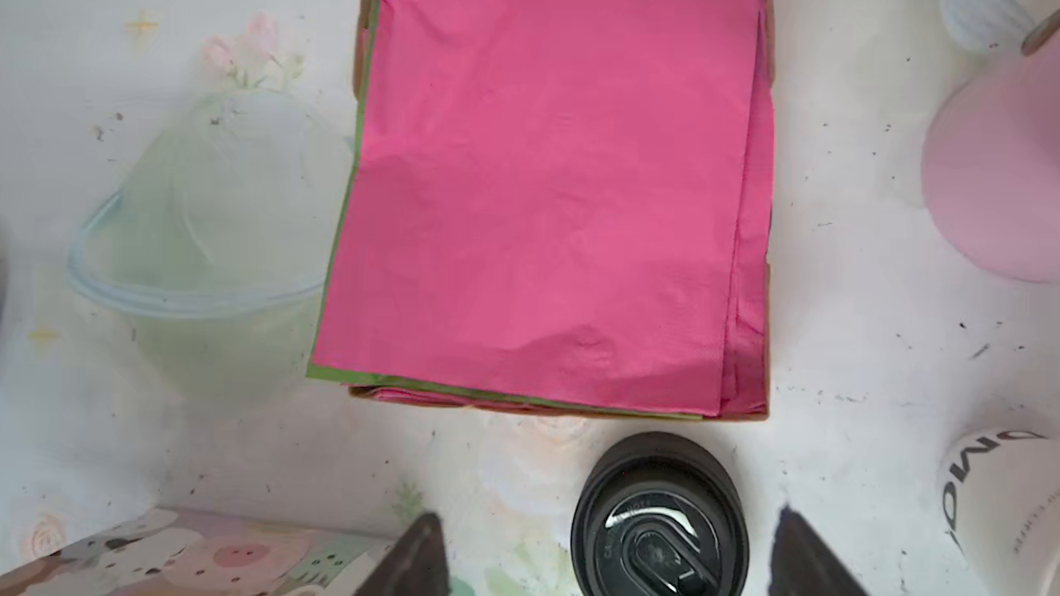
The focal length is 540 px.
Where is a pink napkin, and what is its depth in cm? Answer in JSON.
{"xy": [551, 264], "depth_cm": 27.4}
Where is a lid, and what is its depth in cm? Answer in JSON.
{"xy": [657, 531], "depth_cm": 26.1}
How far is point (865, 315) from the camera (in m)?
0.28
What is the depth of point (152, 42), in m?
0.38
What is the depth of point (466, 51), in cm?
28.5
